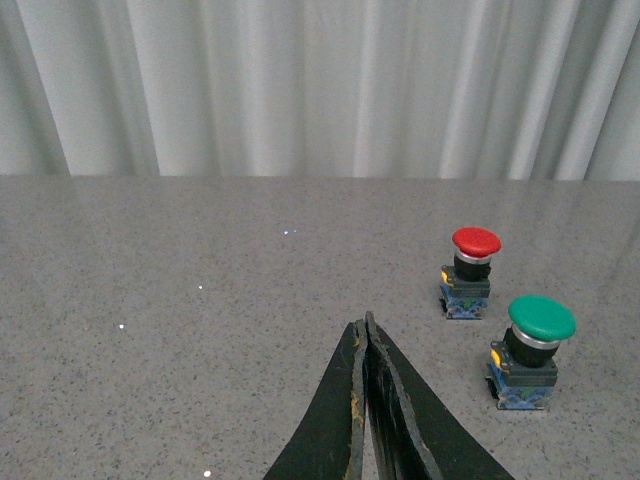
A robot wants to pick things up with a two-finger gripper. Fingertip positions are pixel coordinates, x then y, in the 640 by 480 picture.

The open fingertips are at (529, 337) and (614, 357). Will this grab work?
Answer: No

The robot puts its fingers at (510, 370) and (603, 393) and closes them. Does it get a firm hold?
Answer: No

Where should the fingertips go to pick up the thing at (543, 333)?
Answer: [[482, 331], [580, 370]]

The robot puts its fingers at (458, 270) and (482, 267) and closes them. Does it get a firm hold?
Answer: No

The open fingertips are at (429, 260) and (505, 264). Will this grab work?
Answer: Yes

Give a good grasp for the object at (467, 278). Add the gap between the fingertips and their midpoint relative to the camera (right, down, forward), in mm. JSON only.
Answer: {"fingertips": [[435, 261], [507, 277]], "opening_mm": 59, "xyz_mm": [128, 20, 339]}

